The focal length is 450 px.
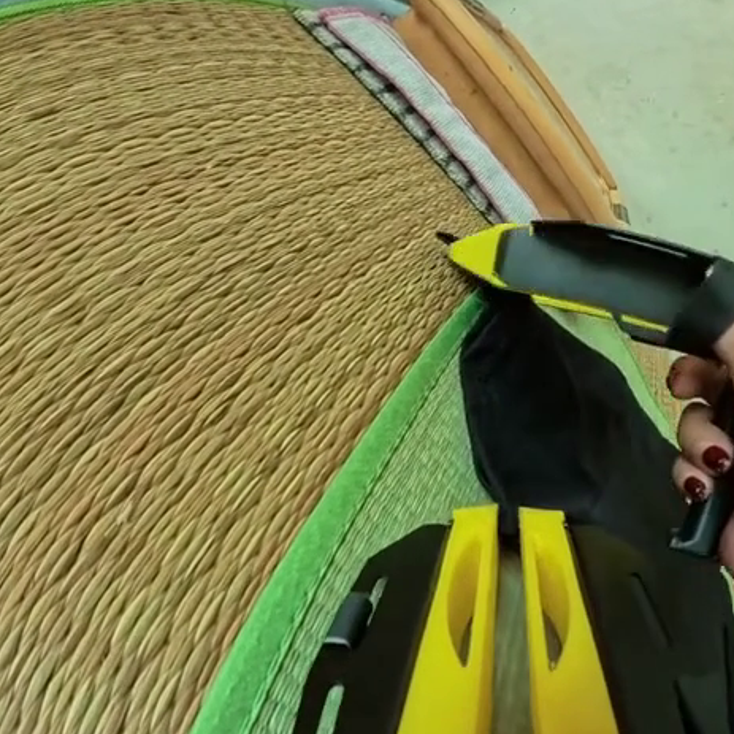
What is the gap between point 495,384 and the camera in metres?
0.324

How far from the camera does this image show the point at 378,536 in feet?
0.699

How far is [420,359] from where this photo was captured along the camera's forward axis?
0.304m

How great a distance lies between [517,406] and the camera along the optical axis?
1.031 feet

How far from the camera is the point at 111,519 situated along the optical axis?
5.94 inches

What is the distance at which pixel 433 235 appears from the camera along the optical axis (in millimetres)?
408

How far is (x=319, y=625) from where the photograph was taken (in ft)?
0.560
